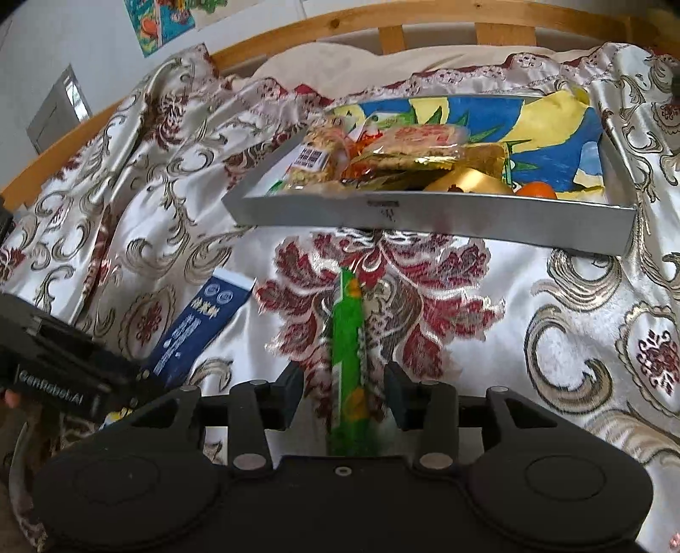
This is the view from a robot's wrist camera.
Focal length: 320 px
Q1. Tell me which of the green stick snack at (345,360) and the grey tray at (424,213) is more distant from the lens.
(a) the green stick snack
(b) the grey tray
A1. (b) the grey tray

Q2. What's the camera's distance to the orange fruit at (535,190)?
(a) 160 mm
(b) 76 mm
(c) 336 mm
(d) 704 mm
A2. (a) 160 mm

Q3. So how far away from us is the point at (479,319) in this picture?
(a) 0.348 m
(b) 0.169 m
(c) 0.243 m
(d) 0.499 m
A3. (b) 0.169 m

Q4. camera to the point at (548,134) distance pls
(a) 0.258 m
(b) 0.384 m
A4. (a) 0.258 m

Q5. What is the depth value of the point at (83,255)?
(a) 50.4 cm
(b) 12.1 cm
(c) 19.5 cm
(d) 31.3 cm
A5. (d) 31.3 cm

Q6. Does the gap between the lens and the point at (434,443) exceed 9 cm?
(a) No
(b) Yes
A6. (a) No

